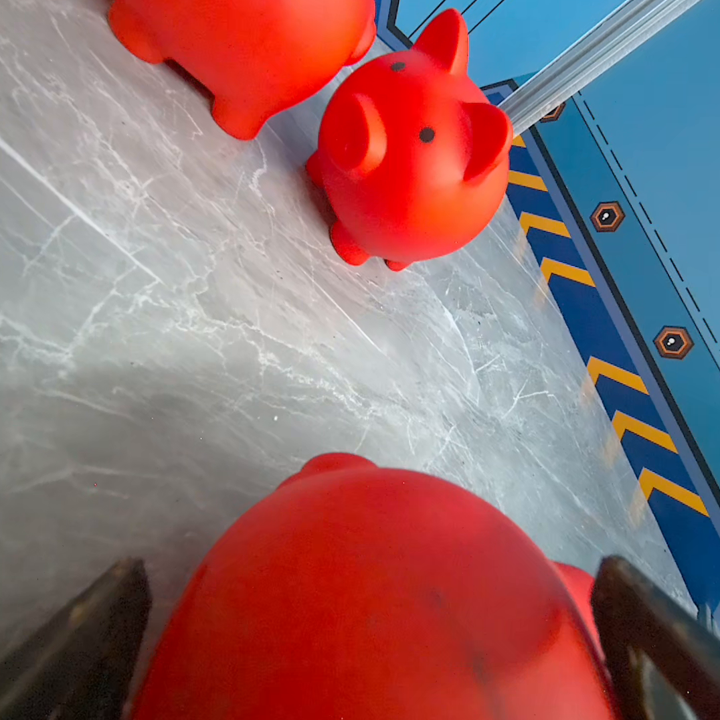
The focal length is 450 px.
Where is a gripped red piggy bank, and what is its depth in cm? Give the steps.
Location: (407, 163)
Edges: (323, 188), (498, 108)
Size in the image = √((498 - 323)² + (188 - 108)²) = 192 px
Physical size ≈ 9.3 cm
Distance from the camera = focal length · physical size / size in the image = 450 · 9.3 / 192 = 21.8 cm
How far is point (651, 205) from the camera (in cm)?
65.6
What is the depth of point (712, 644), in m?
0.071
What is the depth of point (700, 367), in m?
0.620
